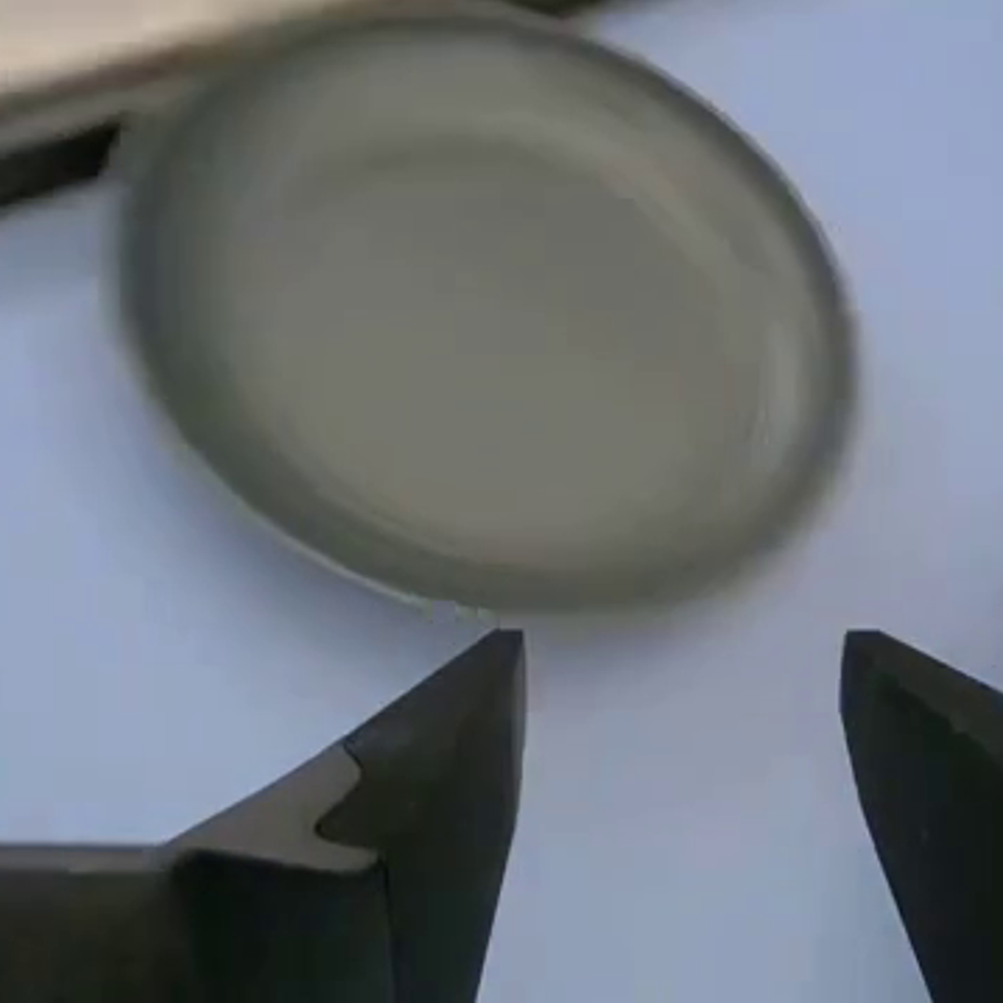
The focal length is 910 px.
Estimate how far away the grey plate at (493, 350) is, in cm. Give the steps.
True span: about 19.5 cm
Edge pixels: (127, 310), (847, 310)
Span in the image = 847 - 127 = 720 px
Depth = focal length * true span / span in the image = 910 * 19.5 / 720 = 24.6 cm
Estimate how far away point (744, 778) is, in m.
0.227
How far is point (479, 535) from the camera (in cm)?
23.1
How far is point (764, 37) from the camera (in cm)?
35.9
